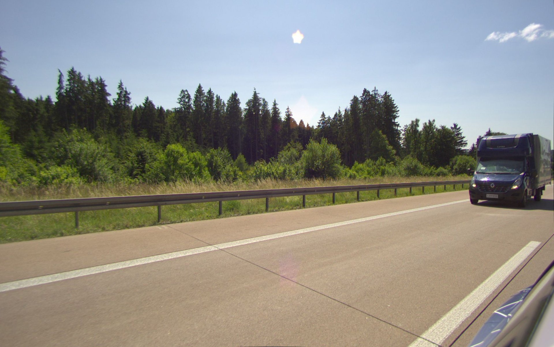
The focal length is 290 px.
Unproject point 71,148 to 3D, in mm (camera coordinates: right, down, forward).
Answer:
(-16915, -1768, 24021)

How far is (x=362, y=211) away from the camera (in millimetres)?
10341

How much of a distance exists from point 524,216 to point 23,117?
10576cm

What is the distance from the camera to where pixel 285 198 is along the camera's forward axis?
1337 centimetres

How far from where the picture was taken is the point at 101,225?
24.3 ft

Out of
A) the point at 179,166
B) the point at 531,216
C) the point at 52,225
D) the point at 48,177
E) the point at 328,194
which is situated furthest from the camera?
the point at 179,166

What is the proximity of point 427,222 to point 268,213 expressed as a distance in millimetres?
4797

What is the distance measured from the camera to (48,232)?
6559 mm

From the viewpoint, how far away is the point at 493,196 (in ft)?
41.5

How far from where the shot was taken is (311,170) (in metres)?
37.1

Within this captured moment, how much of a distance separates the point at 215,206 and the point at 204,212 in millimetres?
630

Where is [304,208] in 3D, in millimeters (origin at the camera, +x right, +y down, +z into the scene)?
(1209, 1417, 10957)

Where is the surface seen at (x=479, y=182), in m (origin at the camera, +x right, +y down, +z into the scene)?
(9.50, 0.57, 13.17)

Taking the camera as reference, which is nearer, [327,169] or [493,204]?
[493,204]

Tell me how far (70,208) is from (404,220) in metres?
8.89

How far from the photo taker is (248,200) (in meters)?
10.4

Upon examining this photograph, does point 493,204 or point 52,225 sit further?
point 493,204

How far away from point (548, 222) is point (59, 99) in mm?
98814

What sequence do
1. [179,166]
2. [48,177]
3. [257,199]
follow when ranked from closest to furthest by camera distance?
[257,199] < [48,177] < [179,166]

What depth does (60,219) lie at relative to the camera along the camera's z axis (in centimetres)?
817

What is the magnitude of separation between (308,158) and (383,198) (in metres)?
23.7

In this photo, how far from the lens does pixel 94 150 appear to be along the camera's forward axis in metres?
24.8

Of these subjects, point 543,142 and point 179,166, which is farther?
point 179,166
